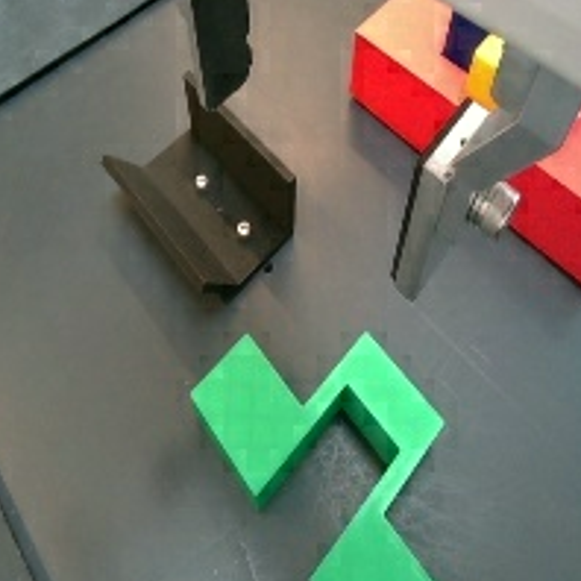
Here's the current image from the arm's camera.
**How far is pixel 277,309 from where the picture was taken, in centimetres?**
33.0 centimetres

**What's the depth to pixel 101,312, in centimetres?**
32.8 centimetres

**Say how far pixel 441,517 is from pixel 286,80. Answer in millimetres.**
306 millimetres

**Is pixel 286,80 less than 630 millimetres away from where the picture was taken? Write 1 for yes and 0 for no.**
1

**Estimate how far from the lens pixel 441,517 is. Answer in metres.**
0.275 metres

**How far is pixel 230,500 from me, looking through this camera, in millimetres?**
279 millimetres

